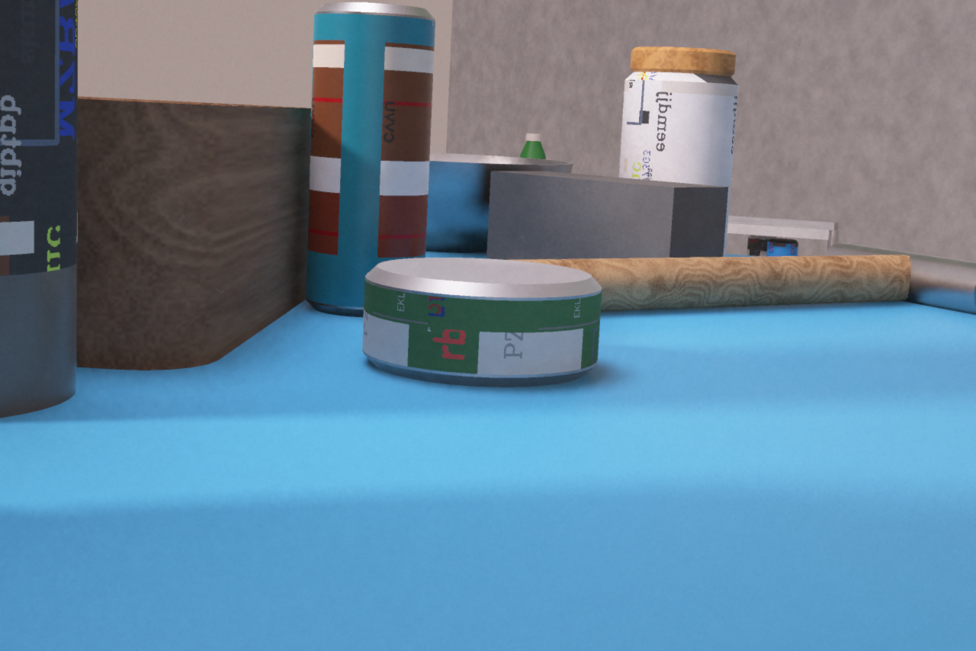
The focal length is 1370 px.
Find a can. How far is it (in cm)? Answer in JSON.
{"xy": [367, 146], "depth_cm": 58.3}
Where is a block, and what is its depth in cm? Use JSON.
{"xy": [601, 217], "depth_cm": 76.9}
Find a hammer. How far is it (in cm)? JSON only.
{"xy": [781, 280], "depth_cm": 68.7}
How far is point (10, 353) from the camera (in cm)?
38.3
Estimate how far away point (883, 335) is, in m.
0.623
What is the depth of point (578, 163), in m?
5.034
